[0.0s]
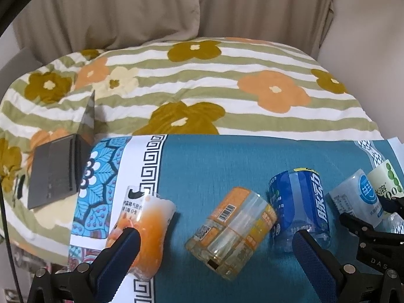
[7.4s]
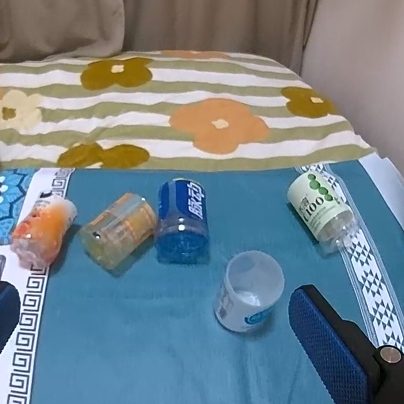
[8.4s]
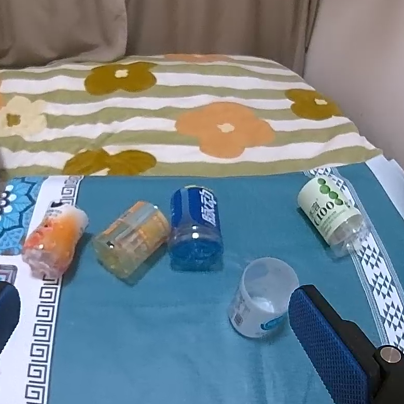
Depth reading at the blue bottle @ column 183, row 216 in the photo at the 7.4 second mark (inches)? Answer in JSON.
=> {"result_in": 14.2}
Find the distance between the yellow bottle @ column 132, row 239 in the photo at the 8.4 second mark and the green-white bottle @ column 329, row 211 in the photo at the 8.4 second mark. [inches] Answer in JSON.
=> {"result_in": 10.3}
